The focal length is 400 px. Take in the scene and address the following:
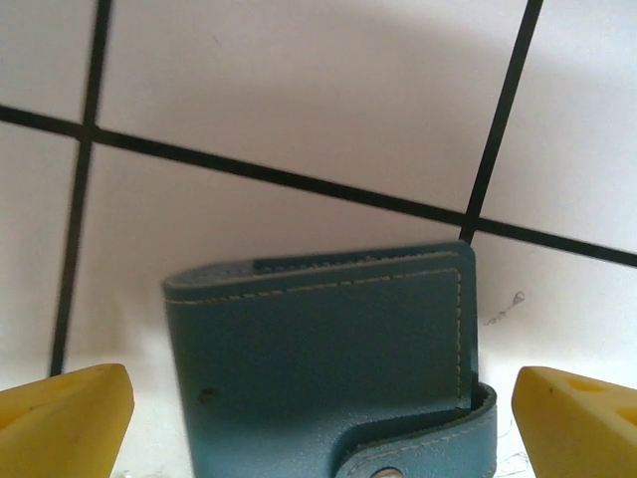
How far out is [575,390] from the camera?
7.6cm

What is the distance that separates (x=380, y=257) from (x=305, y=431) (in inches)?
1.82

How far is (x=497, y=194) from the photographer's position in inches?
4.13

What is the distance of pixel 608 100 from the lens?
0.336 feet

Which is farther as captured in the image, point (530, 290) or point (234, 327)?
point (530, 290)

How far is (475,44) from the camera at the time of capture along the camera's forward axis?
0.097 meters

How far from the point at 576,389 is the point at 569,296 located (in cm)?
4.3

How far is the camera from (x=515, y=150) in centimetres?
10.3

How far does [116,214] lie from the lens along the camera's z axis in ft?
0.324

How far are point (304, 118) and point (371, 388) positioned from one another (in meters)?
0.067

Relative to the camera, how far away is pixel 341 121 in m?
0.099

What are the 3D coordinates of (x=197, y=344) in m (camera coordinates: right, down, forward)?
(-0.026, 0.022, 0.084)

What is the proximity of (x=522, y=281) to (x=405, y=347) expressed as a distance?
0.142ft

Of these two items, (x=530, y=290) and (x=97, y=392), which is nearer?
(x=97, y=392)

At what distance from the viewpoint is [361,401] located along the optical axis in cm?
9.1

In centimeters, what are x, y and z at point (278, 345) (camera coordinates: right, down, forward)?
(-0.8, 2.3, 8.7)

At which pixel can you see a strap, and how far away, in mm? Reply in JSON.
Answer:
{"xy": [428, 438], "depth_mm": 93}
